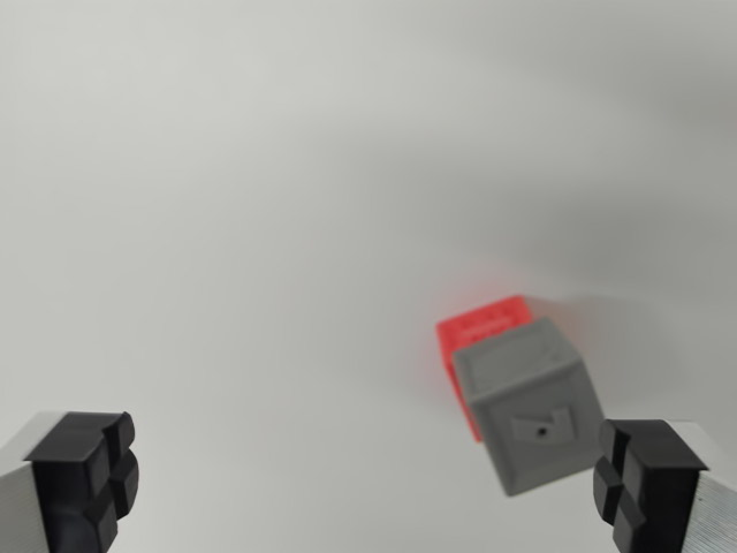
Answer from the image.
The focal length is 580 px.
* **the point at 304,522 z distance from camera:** 41cm
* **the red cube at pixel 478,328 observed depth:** 34cm
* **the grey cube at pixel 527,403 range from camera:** 26cm
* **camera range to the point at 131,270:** 35cm
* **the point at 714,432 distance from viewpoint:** 38cm
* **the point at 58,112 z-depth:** 33cm
